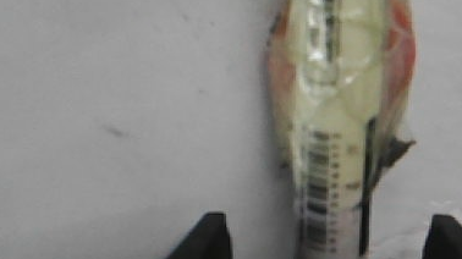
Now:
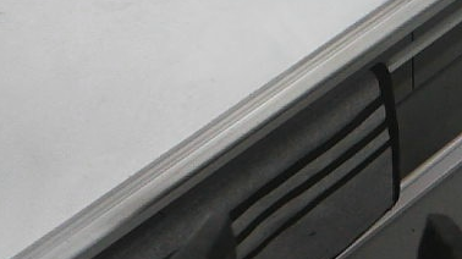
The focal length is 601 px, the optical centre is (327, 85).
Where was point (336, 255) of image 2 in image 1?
out of view
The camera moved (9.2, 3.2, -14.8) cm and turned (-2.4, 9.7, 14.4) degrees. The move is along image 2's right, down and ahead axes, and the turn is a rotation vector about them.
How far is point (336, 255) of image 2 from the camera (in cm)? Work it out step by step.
Same point in image 1: out of view, so can't triangulate
Estimated depth ≈ 68.2 cm
